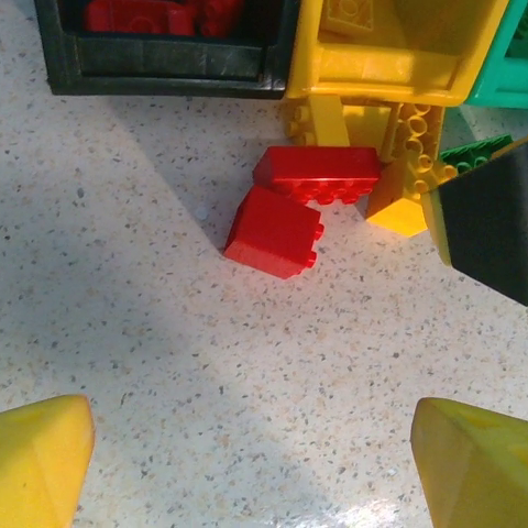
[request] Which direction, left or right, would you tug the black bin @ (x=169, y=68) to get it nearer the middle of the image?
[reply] Right.
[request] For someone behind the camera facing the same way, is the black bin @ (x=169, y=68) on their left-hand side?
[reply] Yes.
